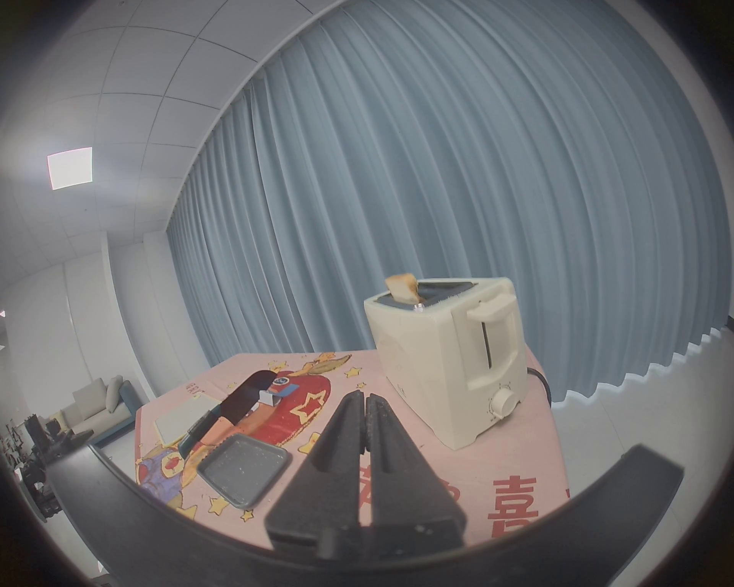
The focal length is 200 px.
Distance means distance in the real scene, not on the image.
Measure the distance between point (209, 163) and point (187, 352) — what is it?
2897 mm

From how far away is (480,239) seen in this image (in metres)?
0.733

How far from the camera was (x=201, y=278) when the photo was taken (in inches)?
78.37

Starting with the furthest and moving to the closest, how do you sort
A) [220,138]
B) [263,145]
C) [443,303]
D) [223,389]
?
1. [220,138]
2. [263,145]
3. [223,389]
4. [443,303]

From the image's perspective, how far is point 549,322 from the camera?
2.234ft

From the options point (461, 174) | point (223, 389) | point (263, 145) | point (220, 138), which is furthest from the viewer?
point (220, 138)

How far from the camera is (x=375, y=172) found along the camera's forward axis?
2.756ft

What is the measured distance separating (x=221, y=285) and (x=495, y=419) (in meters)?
2.268

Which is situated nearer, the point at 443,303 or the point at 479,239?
the point at 443,303

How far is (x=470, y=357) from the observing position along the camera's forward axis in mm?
162

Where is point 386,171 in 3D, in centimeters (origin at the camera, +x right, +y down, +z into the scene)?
(8.5, -54.4, 79.7)

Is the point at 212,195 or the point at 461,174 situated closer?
the point at 461,174

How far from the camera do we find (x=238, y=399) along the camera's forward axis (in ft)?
1.100

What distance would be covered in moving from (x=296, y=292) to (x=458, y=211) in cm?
99.7

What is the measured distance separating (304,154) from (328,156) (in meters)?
0.155

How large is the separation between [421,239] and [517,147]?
56.1cm

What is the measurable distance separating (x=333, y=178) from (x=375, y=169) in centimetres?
23.4

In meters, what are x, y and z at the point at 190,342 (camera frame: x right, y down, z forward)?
(-2.966, 0.824, 2.584)

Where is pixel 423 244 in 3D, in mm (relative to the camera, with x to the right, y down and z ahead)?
(245, -210, 830)

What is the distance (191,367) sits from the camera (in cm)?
250.4

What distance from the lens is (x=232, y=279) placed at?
1605mm

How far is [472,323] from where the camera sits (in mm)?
164

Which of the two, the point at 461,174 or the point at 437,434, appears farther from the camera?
the point at 461,174
